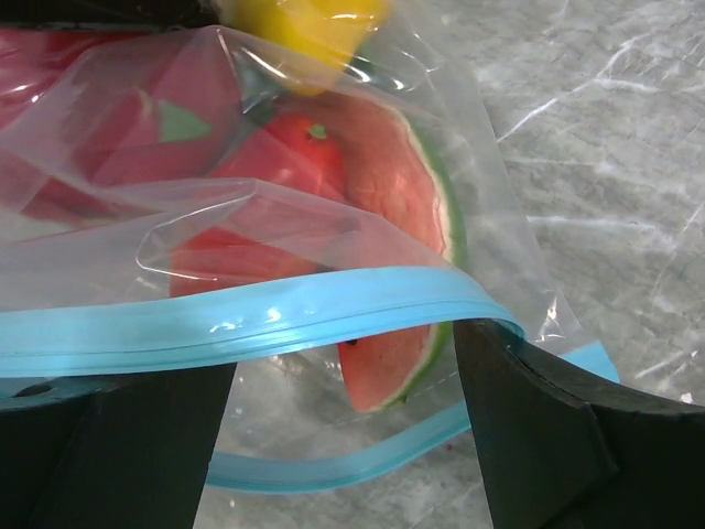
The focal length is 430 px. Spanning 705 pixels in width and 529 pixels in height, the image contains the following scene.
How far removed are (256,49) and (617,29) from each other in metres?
0.178

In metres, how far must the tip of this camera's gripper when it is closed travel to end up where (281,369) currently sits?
0.081

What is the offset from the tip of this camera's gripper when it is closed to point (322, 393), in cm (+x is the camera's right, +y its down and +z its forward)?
(-1.4, 4.6, 6.2)

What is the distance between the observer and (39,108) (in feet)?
0.485

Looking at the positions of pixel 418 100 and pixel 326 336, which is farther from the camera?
pixel 418 100

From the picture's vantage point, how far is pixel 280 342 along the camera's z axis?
96mm

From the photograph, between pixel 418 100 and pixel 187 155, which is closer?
pixel 187 155

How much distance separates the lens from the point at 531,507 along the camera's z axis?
0.082 metres

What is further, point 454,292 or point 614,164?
point 614,164

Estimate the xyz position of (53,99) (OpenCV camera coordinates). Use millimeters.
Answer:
(-106, -56, 148)

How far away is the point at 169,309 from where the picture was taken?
0.315 feet

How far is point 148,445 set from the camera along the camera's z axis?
87 mm

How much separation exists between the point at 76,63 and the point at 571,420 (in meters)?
0.180

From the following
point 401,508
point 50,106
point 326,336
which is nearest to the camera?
point 326,336

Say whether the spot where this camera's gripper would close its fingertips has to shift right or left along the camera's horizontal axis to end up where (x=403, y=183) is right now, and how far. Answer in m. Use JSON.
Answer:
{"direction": "right", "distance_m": 0.023}

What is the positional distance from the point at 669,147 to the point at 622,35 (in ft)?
0.199

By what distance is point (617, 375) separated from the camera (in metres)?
0.197

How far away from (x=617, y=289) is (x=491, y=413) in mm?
131

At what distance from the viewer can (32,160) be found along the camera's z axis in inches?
5.91

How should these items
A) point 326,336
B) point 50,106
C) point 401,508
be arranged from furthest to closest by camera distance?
point 401,508 → point 50,106 → point 326,336

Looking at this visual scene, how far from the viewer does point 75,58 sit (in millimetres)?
148

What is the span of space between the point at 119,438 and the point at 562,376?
0.276ft

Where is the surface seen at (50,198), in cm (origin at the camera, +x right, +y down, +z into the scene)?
(-11.3, -2.3, 15.5)

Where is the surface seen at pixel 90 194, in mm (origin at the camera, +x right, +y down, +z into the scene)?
(-99, -25, 157)

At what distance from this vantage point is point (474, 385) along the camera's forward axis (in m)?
0.123

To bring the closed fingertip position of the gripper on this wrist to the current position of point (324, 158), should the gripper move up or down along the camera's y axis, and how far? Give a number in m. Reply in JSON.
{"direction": "up", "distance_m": 0.061}

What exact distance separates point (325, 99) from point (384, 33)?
6.6cm
